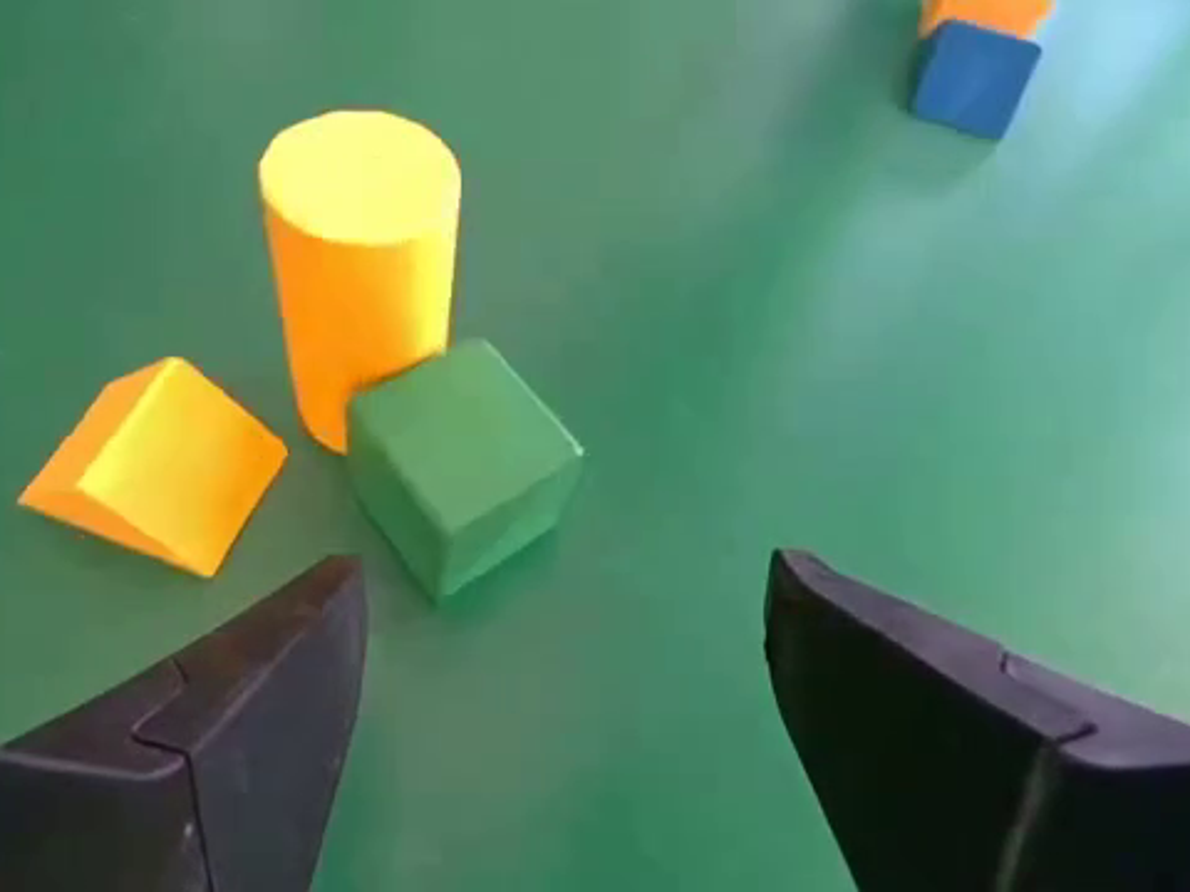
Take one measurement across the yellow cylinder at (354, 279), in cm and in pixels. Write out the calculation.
Real size: about 2.9 cm
Edges: (276, 290), (455, 265)
Size in pixels = sqrt((455 - 276)^2 + (290 - 265)^2) = 181 px
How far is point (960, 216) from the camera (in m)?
0.23
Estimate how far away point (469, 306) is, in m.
0.19
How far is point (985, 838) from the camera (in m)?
0.06
